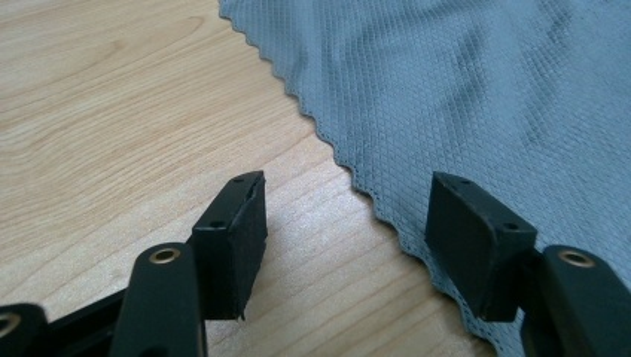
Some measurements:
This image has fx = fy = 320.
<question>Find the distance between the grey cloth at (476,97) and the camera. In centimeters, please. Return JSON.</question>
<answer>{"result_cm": 13.9}</answer>
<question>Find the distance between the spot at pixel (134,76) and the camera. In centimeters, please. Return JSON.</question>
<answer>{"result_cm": 14.5}</answer>
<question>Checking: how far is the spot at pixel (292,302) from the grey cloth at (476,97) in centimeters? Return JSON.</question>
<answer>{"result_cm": 11.4}</answer>
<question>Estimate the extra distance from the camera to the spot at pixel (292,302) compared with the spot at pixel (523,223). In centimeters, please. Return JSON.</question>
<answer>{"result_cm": 2.8}</answer>
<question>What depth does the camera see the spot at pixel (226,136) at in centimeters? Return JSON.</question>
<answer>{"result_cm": 12.8}</answer>
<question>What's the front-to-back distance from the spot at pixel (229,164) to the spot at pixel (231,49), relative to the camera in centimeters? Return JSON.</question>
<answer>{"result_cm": 3.4}</answer>
